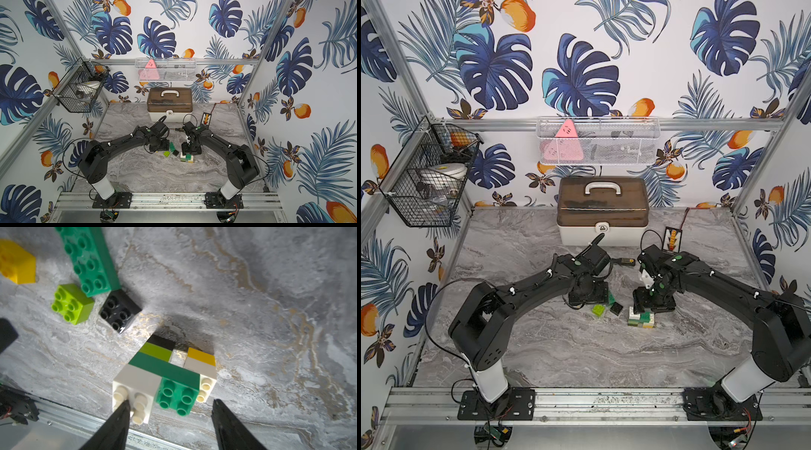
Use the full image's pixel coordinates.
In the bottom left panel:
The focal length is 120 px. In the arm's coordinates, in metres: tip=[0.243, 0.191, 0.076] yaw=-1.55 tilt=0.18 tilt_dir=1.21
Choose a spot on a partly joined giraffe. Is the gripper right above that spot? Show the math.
Partly joined giraffe: at (164, 369)
Going straight down, the gripper lands at: (176, 395)
Error right in the image ≈ -0.012 m
Error up in the image ≈ 0.016 m
Image right, in the arm's axes = (cos(yaw), sin(yaw)) = (cos(-1.55), sin(-1.55)) = (0.021, -1.000)
Image up, in the arm's axes = (-sin(yaw), cos(yaw)) = (1.000, 0.021)
Move = error right × image right + error up × image up = -0.012 × (0.021, -1.000) + 0.016 × (1.000, 0.021) = (0.016, 0.012) m
New position = tip + move = (0.243, 0.191) + (0.016, 0.012) = (0.259, 0.203) m
Length of the move = √(0.016² + 0.012²) = 0.02000 m
Lined up (within 0.02 m)? 0.02000 ≥ 0.02, so no
